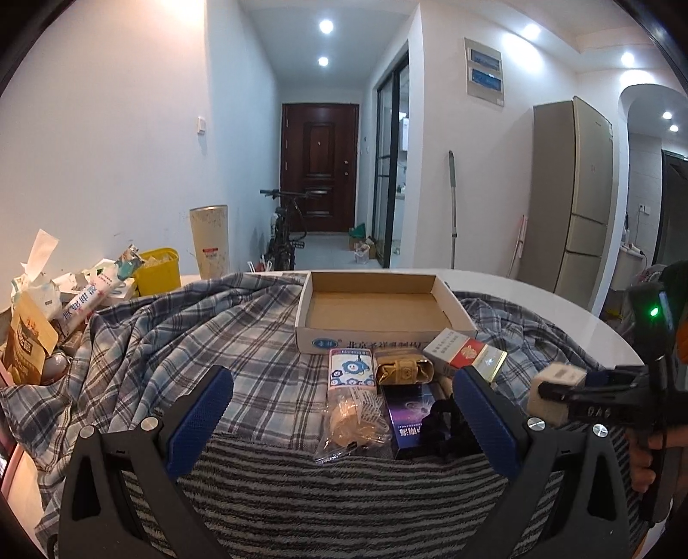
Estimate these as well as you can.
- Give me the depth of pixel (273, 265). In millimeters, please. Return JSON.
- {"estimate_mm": 2239}
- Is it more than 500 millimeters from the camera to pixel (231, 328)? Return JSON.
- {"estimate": false}
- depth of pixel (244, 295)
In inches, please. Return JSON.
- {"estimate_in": 17.2}
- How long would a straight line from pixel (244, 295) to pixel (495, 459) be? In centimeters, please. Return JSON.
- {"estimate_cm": 43.7}
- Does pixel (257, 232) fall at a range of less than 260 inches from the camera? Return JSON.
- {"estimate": true}
